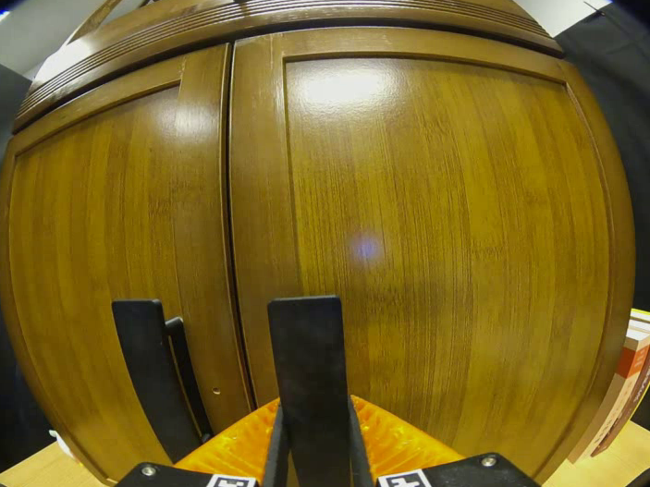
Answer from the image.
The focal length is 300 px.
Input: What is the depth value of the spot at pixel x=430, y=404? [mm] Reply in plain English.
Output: The distance between the lens and the spot at pixel x=430, y=404 is 150 mm.
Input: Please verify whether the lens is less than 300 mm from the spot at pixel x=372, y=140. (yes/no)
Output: Yes
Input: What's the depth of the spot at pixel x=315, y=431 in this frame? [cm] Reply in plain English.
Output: The camera is separated from the spot at pixel x=315, y=431 by 11.0 cm.
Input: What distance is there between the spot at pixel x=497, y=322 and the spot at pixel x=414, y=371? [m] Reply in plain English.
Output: From the spot at pixel x=497, y=322 to the spot at pixel x=414, y=371 it is 0.060 m.
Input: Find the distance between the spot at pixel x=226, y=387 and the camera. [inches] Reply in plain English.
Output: In this image, the depth of the spot at pixel x=226, y=387 is roughly 5.9 in.
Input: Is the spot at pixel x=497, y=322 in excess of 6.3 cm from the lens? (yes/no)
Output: Yes
